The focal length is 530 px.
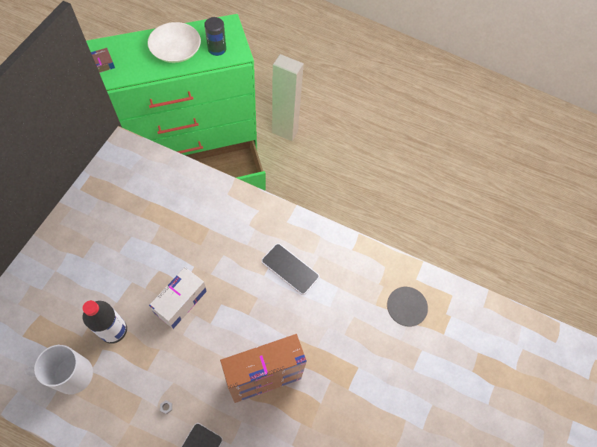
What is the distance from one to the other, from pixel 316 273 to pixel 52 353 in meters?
0.641

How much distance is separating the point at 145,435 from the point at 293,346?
416mm

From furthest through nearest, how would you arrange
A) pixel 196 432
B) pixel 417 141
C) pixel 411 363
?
pixel 417 141
pixel 411 363
pixel 196 432

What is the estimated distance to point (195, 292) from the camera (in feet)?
4.184

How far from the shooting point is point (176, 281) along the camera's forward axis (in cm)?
127.5

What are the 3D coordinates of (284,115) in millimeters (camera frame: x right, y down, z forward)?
(-66, -516, 2528)

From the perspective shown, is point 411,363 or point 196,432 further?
point 411,363

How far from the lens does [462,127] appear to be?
2785 millimetres

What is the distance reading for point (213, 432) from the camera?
1193 millimetres

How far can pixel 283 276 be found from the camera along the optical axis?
4.469 feet

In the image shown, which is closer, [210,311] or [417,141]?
[210,311]

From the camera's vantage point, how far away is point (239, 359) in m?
1.065

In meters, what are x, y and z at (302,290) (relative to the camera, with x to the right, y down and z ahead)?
(0.010, 0.169, 1.349)

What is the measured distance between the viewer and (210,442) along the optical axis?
1183mm

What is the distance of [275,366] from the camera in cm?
106.3

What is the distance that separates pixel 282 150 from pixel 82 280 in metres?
1.493

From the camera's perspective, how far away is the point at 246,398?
1.224 meters

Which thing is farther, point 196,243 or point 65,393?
point 196,243

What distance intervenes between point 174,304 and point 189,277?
0.241 feet

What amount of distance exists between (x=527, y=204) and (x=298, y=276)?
1.684 meters

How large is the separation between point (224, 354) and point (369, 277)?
415 millimetres

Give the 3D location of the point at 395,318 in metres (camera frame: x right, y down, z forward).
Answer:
(0.242, 0.238, 1.333)

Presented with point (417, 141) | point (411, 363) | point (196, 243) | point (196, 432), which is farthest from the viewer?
point (417, 141)
